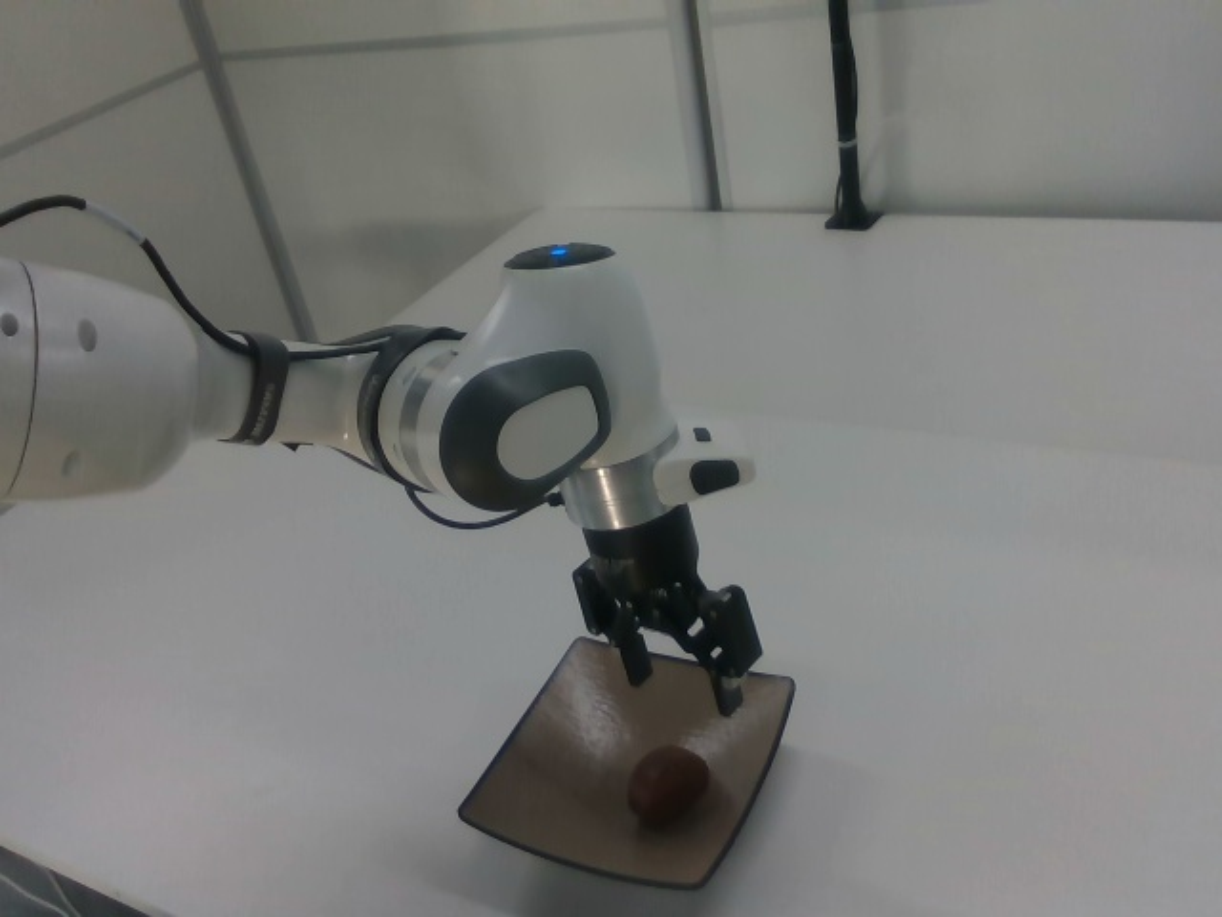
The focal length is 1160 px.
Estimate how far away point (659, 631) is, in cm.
82.0
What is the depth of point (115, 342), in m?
0.51
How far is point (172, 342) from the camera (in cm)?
53.1
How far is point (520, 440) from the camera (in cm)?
65.0
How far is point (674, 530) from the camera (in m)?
0.77
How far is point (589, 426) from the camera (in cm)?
67.8
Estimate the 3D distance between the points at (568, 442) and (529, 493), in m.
0.04
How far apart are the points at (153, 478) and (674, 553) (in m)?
0.35
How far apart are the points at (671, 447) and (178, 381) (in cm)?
31.9
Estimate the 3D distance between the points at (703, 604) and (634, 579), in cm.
5.2
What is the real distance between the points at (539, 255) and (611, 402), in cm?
9.8
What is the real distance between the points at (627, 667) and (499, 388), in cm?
30.9
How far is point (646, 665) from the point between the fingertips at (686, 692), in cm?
4.1
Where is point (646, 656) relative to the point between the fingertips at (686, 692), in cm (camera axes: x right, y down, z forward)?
-2.9, -2.3, 2.3
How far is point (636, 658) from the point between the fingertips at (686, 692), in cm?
4.6
